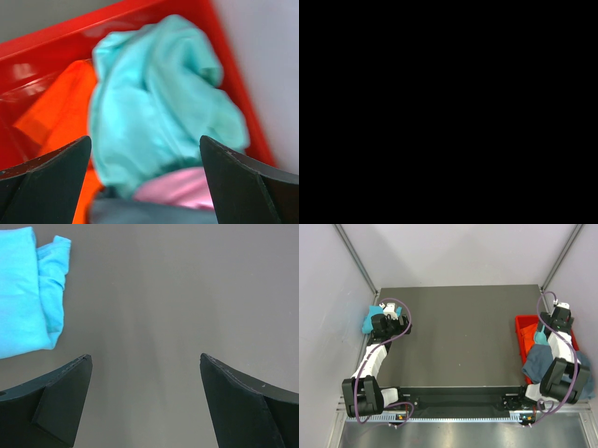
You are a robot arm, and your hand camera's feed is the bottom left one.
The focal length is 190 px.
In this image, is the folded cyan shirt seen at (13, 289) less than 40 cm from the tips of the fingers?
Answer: Yep
